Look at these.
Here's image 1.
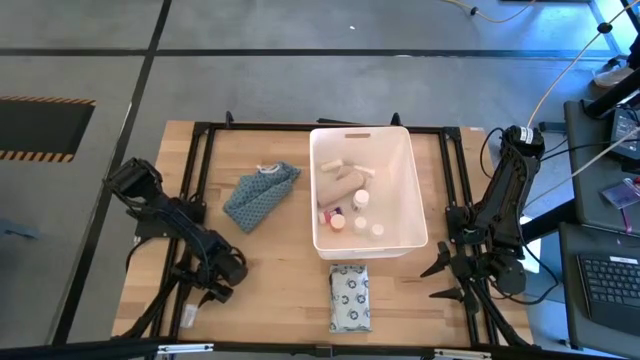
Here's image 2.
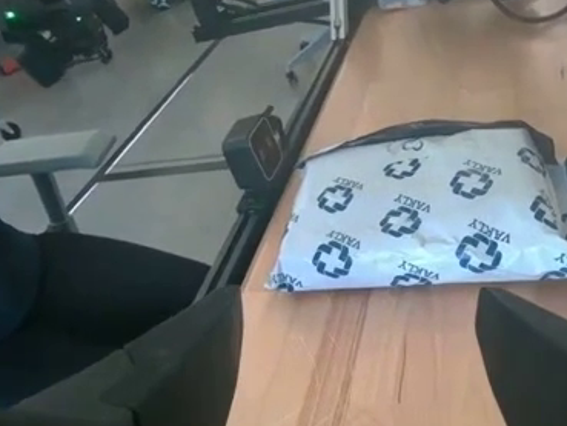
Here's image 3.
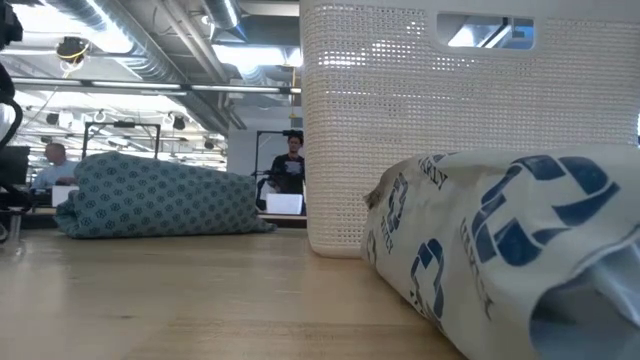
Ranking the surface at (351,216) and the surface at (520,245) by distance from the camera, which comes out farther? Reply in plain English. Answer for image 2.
The surface at (351,216) lies farther out.
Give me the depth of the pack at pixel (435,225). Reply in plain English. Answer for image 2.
Approximately 28 cm.
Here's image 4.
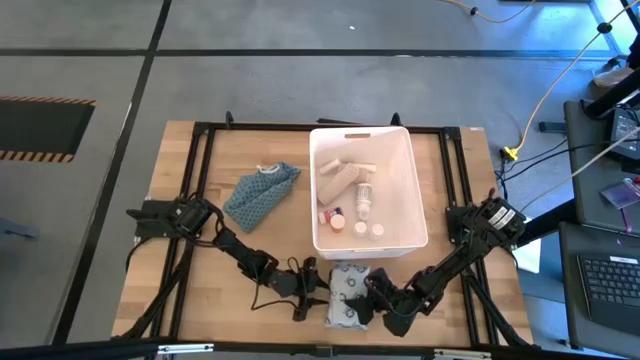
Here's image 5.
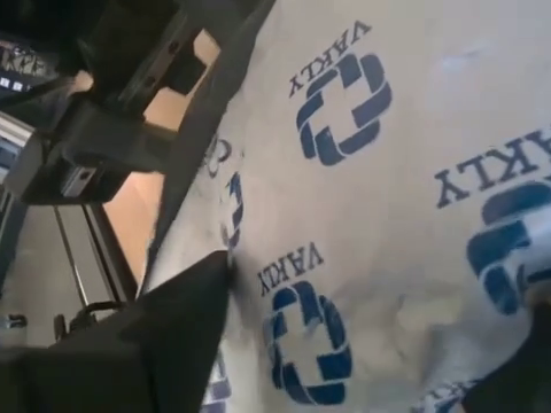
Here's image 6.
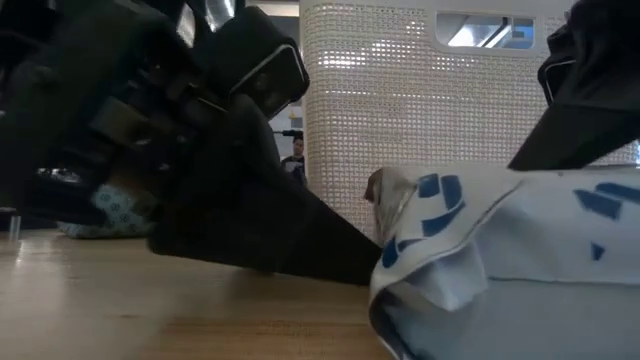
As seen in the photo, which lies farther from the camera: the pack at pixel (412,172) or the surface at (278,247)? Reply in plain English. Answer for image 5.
The farther one is the surface at (278,247).
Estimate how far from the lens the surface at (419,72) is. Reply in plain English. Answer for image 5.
That's 7 cm.
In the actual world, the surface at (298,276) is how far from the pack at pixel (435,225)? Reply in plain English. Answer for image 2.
I'd say 9 cm.
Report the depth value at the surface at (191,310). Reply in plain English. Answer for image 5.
Maybe 7 cm.
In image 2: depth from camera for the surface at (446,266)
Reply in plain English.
Looks like 27 cm.
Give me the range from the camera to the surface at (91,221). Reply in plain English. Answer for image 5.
Looks like 35 cm.
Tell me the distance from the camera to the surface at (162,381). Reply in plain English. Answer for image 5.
Depth: 6 cm.
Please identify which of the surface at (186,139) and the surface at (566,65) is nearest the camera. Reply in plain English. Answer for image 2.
Should be the surface at (566,65).
